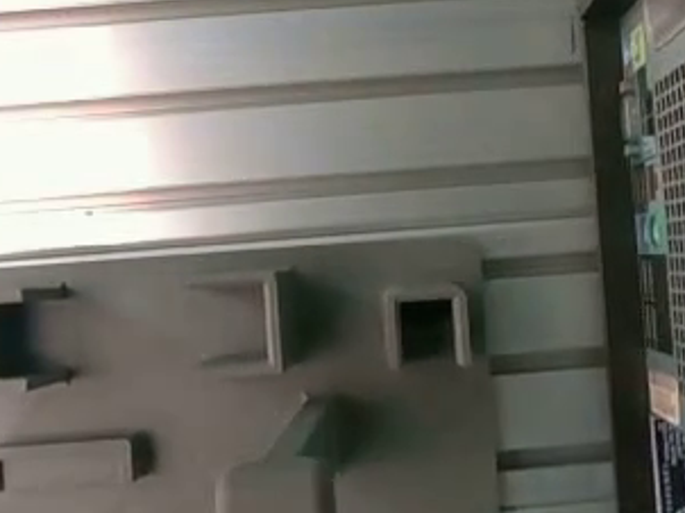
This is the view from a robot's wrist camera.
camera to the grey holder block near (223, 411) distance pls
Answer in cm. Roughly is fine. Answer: Roughly 37 centimetres.
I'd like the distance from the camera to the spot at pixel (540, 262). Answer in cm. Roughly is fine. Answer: Roughly 37 centimetres.
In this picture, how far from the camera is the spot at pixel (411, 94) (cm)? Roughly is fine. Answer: Roughly 37 centimetres.
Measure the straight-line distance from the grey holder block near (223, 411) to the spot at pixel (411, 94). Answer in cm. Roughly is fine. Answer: Roughly 15 centimetres.
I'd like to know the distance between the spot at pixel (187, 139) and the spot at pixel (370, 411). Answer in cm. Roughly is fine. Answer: Roughly 14 centimetres.
